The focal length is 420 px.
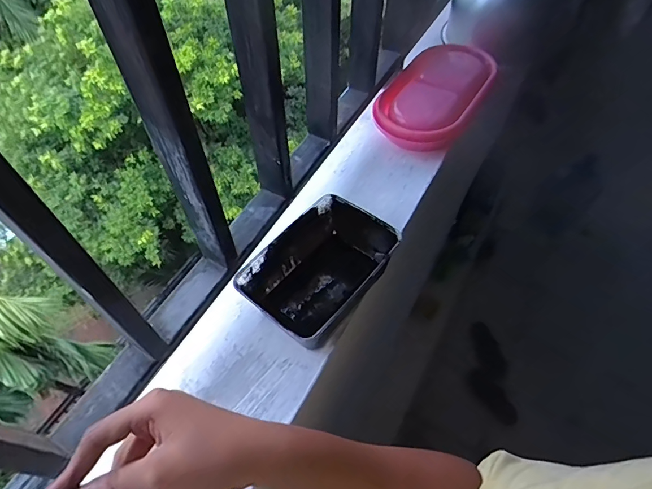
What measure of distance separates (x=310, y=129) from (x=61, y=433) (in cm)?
43.8

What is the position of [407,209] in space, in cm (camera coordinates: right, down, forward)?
(11.3, -4.8, 58.3)

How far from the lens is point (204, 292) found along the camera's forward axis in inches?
17.46

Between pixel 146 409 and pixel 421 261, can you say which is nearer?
pixel 146 409

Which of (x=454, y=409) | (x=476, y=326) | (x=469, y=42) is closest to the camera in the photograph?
(x=469, y=42)

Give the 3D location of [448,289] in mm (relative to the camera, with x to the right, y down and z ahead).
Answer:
(561, 206, 1927)

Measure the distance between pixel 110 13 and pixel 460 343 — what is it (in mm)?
1993

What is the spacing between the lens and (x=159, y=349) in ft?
1.313

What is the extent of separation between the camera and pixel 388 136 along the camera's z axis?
0.648 metres

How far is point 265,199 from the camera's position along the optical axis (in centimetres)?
51.4

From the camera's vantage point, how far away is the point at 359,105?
604mm

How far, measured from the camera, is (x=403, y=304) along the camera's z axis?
1819mm

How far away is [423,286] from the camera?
187.1 centimetres

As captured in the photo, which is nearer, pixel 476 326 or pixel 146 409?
pixel 146 409

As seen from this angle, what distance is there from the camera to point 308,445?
30.6 cm

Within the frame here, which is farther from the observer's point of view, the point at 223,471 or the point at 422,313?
the point at 422,313

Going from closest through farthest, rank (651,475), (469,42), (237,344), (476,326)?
(651,475)
(237,344)
(469,42)
(476,326)

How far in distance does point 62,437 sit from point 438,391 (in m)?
1.695

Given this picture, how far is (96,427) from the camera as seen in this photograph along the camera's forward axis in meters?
0.287

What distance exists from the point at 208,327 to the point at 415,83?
1.924ft

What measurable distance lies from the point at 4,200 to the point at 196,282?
0.250 meters

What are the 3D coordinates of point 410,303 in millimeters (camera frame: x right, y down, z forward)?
(370, 258, 1837)

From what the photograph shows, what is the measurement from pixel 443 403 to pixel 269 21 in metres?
1.786
